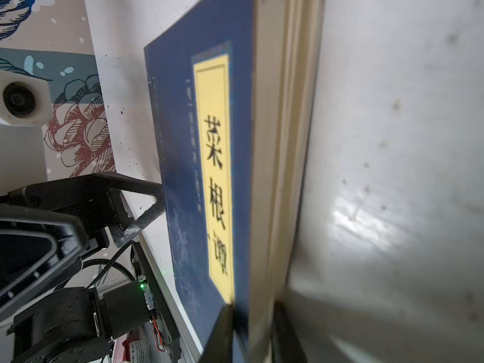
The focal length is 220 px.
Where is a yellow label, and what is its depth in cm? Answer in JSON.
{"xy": [213, 69], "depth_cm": 7.3}
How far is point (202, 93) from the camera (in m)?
0.083
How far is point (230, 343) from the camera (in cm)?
7.5
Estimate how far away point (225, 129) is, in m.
0.073
